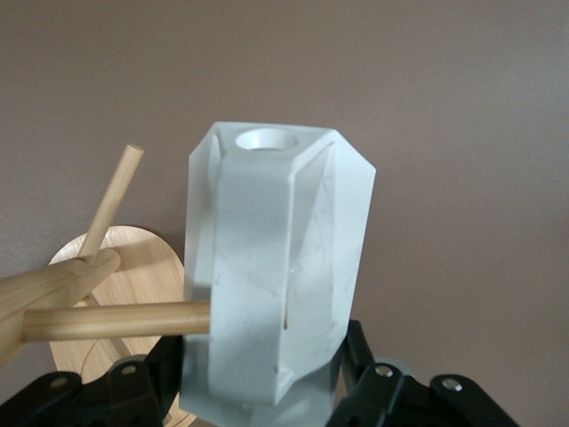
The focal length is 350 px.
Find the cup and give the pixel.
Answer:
(281, 276)

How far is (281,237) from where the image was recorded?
9.8 centimetres

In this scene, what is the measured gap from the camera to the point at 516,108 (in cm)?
53.7

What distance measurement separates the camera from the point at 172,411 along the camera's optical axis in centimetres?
34.5

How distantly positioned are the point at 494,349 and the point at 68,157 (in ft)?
1.971

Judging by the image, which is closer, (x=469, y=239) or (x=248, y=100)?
(x=248, y=100)

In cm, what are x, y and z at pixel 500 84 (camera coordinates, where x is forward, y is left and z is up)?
(52.8, -33.1, 20.5)

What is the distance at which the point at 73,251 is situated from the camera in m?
0.313

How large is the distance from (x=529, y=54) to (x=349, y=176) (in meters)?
0.621

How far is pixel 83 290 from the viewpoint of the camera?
17.8 cm

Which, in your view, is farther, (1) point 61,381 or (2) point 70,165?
(2) point 70,165

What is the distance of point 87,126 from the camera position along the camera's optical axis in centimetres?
33.7

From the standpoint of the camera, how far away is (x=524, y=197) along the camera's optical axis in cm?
53.5

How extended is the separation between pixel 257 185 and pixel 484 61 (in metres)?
0.570

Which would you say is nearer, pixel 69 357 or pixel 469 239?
pixel 69 357

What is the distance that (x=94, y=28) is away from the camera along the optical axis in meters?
0.341

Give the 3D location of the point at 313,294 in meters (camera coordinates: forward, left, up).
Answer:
(0.119, -0.009, -0.027)

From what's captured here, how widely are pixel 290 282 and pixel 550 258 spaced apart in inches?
24.02
